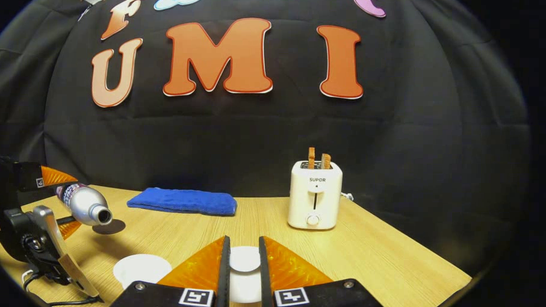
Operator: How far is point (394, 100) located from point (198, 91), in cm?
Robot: 71.0 cm
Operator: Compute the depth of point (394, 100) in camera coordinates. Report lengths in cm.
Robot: 58.3 cm
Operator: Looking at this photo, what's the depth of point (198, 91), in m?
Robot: 0.607 m
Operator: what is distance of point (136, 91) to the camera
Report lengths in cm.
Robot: 58.7 cm
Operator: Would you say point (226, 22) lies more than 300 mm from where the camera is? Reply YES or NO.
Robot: YES
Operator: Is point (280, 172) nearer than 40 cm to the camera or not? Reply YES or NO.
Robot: NO
